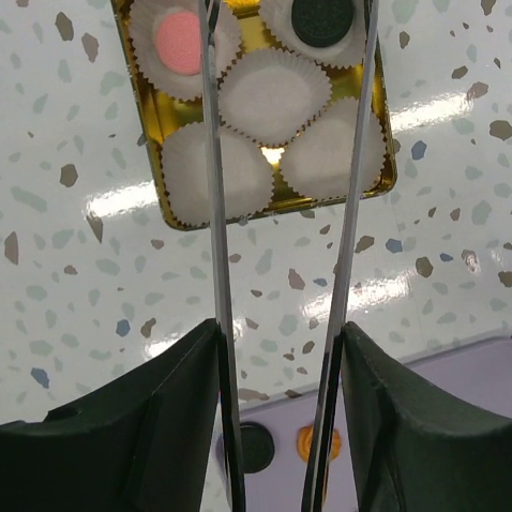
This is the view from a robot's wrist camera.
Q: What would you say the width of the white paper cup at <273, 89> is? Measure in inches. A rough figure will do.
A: 3 in
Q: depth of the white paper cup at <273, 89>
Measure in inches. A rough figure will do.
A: 12 in
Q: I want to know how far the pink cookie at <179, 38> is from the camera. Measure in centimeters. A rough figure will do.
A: 31 cm
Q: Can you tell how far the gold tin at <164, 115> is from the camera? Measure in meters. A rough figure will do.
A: 0.31 m
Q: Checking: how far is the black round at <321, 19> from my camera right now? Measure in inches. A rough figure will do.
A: 12 in
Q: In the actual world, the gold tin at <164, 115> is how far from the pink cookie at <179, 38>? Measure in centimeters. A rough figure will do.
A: 6 cm
